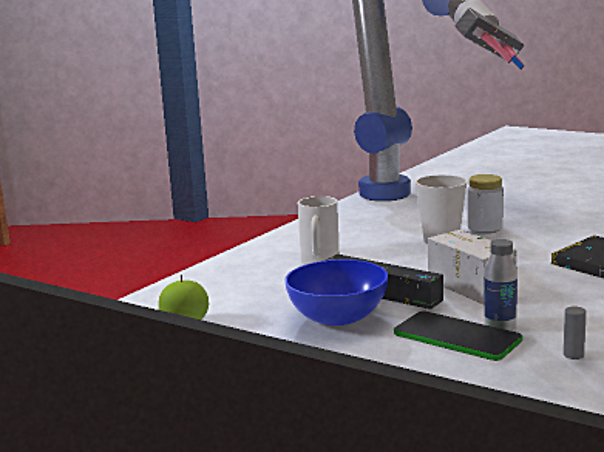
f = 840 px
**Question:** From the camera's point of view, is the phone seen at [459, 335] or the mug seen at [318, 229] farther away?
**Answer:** The mug

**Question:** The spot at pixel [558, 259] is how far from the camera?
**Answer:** 131 cm

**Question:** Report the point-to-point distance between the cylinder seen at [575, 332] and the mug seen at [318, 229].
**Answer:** 50 cm

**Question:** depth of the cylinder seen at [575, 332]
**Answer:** 100 cm

